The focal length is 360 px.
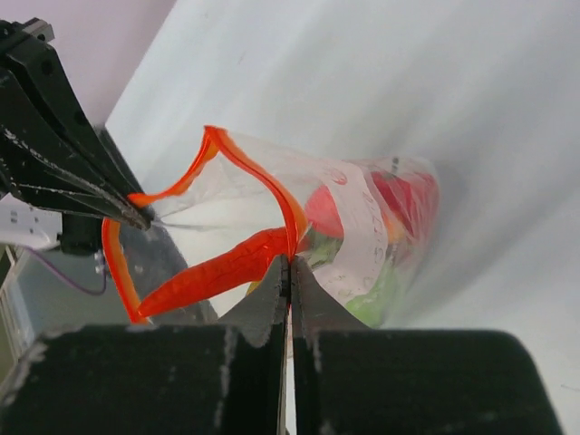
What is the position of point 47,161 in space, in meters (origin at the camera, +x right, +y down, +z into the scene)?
(-0.151, -0.036, 0.215)

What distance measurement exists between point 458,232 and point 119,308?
0.625 meters

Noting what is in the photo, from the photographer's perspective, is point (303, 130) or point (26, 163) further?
point (303, 130)

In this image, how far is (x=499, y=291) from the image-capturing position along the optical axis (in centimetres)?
35.8

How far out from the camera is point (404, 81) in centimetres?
43.1

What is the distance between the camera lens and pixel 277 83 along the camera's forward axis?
1.757 feet

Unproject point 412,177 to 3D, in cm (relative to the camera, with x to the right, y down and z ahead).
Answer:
(12.6, -4.6, 37.6)

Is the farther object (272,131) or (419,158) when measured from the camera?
(272,131)

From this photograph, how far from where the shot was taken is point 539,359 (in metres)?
0.335

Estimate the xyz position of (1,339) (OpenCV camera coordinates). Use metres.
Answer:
(-0.801, 0.327, 0.960)

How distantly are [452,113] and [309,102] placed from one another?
19.4cm

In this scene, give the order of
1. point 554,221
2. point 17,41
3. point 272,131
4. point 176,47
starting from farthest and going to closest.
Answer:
point 176,47, point 272,131, point 554,221, point 17,41

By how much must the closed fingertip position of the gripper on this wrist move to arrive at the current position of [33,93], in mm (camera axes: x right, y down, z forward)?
(-150, -90, 54)

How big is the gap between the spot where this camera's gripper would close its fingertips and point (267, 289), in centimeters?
4.9

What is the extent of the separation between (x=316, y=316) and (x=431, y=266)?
34.8 centimetres

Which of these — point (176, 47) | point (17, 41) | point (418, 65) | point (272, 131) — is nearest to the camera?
point (17, 41)

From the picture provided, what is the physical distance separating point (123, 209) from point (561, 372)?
0.405 metres

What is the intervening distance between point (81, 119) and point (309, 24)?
395 mm

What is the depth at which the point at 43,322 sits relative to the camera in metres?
0.847

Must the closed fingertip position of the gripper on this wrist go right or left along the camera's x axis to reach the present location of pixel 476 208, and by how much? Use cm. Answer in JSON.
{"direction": "right", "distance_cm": 19.6}

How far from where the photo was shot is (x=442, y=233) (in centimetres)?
39.2

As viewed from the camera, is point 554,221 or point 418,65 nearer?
point 554,221

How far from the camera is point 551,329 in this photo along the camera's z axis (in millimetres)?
333

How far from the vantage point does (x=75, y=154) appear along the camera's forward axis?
22.5 cm

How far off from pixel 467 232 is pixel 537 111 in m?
0.140

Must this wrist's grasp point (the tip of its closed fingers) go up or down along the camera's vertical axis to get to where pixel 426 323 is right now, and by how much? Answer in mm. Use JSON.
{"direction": "down", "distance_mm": 98}

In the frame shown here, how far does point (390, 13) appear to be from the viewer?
1.474ft
